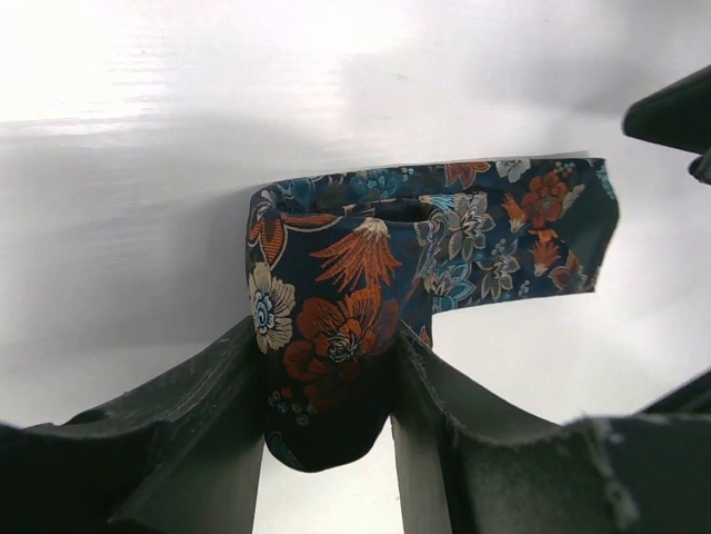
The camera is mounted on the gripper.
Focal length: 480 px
- depth to the point at x=679, y=229: 364 mm.
- the point at x=30, y=316 z-depth: 144 mm.
- distance camera to the point at x=241, y=375: 102 mm.
- point-to-point distance the point at x=241, y=375–the point at x=679, y=229: 376 mm.
- range the point at x=637, y=216 to the point at x=618, y=90: 87 mm.
- line length the point at x=282, y=105 to the point at x=30, y=316: 109 mm.
- range to the point at x=171, y=122: 156 mm.
